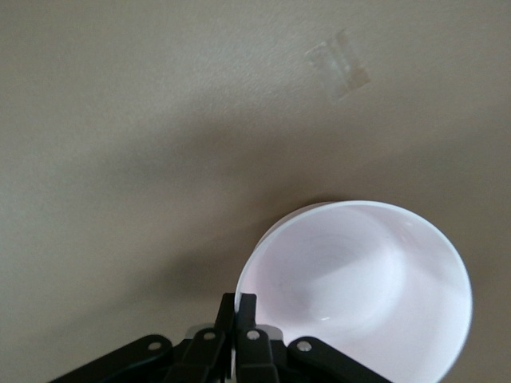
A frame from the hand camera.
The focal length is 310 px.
The real-world width of the small pale scrap is close to 21 millimetres.
